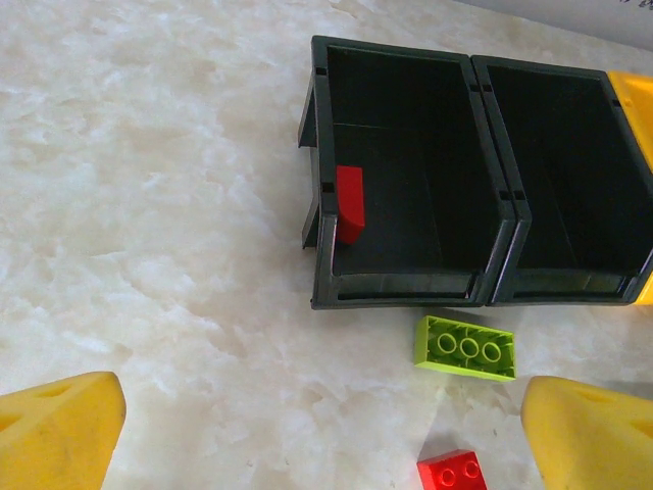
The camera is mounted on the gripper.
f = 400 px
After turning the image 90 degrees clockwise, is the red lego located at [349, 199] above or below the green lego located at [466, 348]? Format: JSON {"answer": "above"}
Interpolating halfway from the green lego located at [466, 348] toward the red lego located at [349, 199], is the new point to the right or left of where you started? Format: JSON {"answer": "left"}
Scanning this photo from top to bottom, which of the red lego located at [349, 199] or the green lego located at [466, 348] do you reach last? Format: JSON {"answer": "the green lego"}
